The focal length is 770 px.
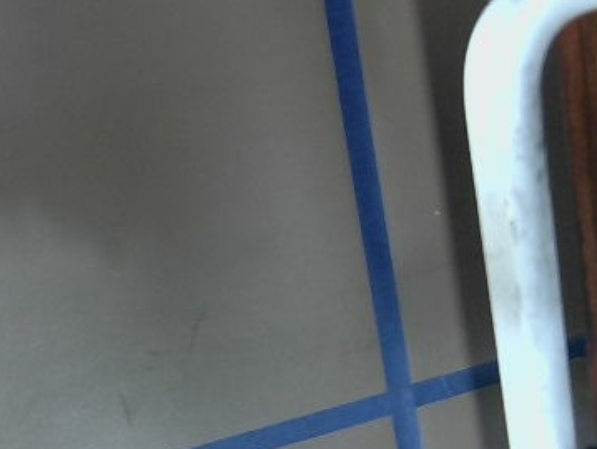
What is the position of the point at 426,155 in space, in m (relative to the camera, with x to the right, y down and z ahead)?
(0.046, -0.025, 0.280)

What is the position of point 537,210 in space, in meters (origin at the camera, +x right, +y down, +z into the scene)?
(0.042, -0.003, 0.138)

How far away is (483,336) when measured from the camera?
1.001 ft

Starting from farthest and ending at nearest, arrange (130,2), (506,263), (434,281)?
1. (434,281)
2. (130,2)
3. (506,263)

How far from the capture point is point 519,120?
13.5 centimetres

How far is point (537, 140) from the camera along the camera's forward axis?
13.7cm

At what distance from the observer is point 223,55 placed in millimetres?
252

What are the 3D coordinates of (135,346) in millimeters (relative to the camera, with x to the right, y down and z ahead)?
(-56, 42, 267)

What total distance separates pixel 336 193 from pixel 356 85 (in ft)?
0.127

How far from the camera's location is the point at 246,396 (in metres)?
0.283

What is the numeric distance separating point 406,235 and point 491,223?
143mm

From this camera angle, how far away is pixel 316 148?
0.268m

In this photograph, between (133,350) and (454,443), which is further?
(454,443)

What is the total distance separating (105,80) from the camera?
24.4cm

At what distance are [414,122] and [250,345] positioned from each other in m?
0.099

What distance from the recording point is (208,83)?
253mm

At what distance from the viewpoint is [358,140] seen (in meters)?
0.272

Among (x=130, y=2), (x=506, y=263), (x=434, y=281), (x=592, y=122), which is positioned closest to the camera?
(x=506, y=263)

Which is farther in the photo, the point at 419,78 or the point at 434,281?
the point at 434,281

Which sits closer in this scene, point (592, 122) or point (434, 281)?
point (592, 122)

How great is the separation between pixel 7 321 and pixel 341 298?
0.381ft

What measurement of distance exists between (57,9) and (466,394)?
20.8cm
